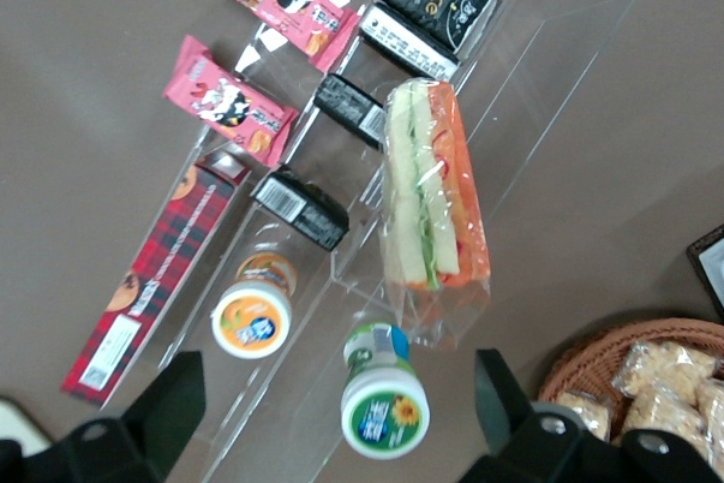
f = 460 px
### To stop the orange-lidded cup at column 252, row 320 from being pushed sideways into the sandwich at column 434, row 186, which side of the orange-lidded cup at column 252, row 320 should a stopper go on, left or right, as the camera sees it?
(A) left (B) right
B

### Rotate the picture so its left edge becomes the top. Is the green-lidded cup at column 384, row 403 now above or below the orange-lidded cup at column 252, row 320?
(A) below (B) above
A

